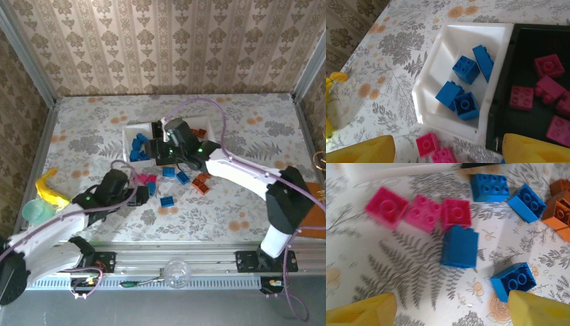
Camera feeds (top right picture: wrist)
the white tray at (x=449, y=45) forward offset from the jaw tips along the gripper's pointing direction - 9.3 inches.
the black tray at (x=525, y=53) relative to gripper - Right by 5.2 inches; up by 0.1 inches; forward by 7.6 inches.
